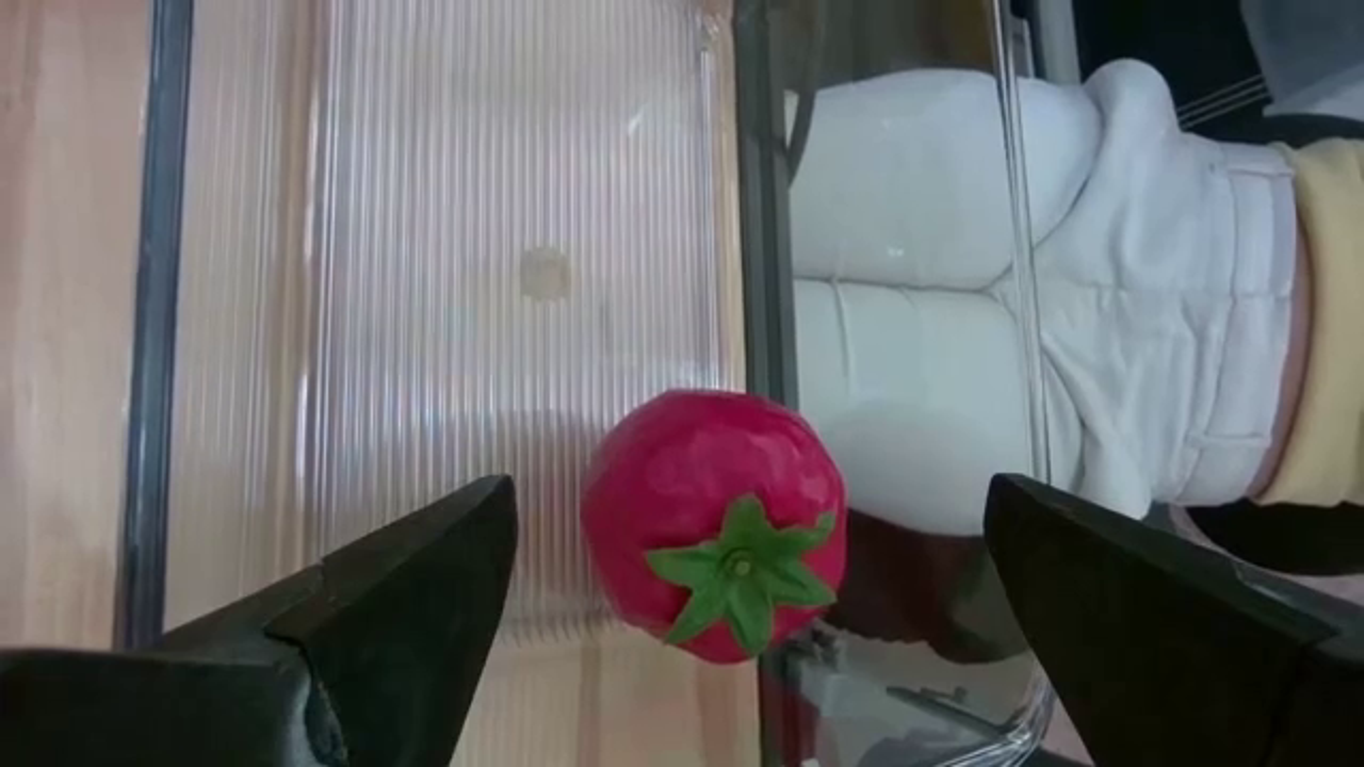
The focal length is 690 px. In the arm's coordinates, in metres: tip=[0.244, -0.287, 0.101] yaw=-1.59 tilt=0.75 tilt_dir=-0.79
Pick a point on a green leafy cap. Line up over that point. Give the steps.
Green leafy cap: pixel (747, 574)
Where the gripper would land: (633, 508)
Error right in the picture ≈ 0.022 m
Error up in the picture ≈ -0.014 m
Picture right, in the arm's axes = (cos(yaw), sin(yaw)) = (cos(-1.59), sin(-1.59)) = (-0.019, -1.000)
Picture up, in the arm's axes = (-sin(yaw), cos(yaw)) = (1.000, -0.019)
Move = error right * picture right + error up * picture up = 0.022 * (-0.019, -1.000) + (-0.014) * (1.000, -0.019) = (-0.014, -0.022) m
New position = tip + move = (0.244, -0.287) + (-0.014, -0.022) = (0.230, -0.309) m
Distance to move = sqrt((-0.014)^2 + (-0.022)^2) = 0.026 m
Lined up to begin with (within 0.02 m)? 0.026 >= 0.02, so no
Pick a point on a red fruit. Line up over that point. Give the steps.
Red fruit: pixel (712, 497)
Where the gripper would land: (633, 508)
Error right in the picture ≈ 0.014 m
Error up in the picture ≈ 0.003 m
Picture right, in the arm's axes = (cos(yaw), sin(yaw)) = (cos(-1.59), sin(-1.59)) = (-0.019, -1.000)
Picture up, in the arm's axes = (-sin(yaw), cos(yaw)) = (1.000, -0.019)
Move = error right * picture right + error up * picture up = 0.014 * (-0.019, -1.000) + 0.003 * (1.000, -0.019) = (0.003, -0.014) m
New position = tip + move = (0.244, -0.287) + (0.003, -0.014) = (0.247, -0.301) m
Distance to move = sqrt(0.003^2 + (-0.014)^2) = 0.014 m
Lined up to begin with (within 0.02 m)? 0.014 < 0.02, so yes
